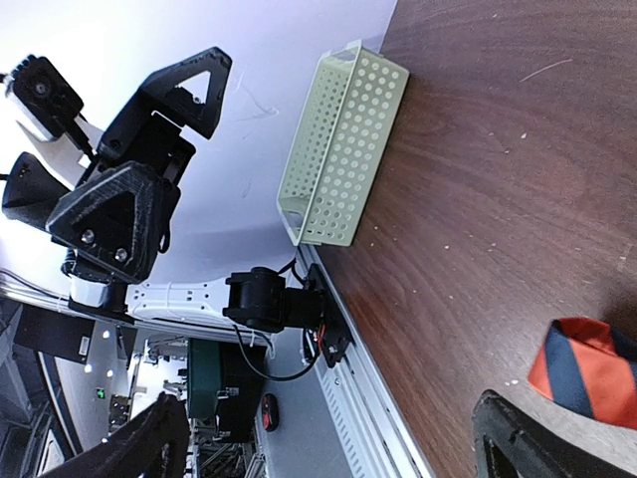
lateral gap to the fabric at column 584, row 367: Right: 12 cm
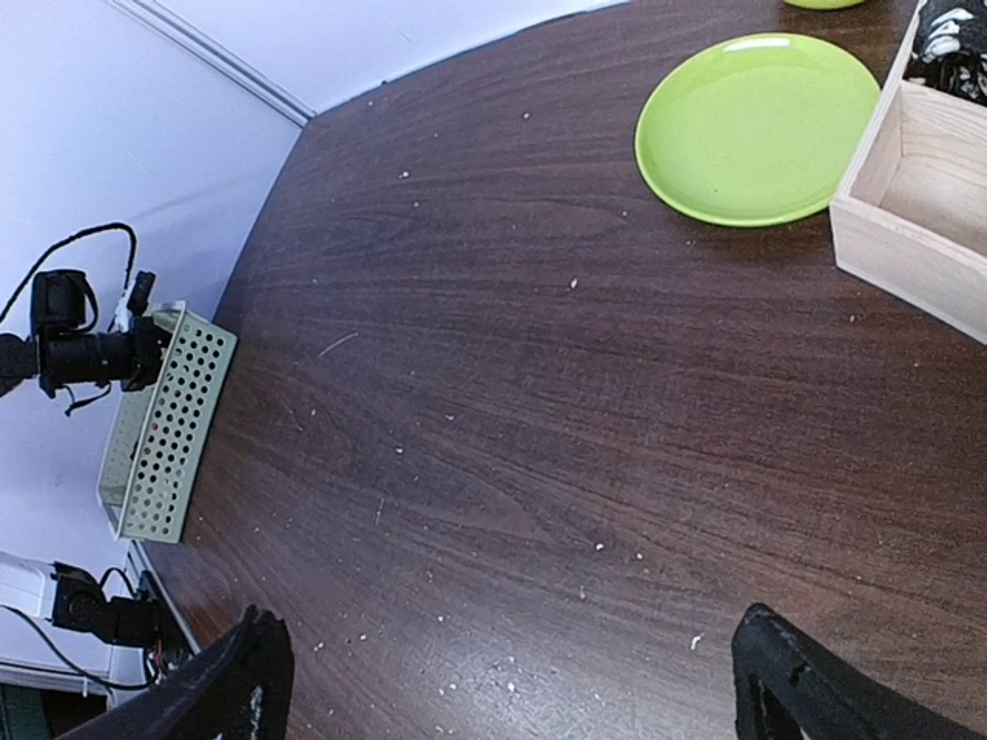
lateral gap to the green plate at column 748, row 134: Right: 14 cm
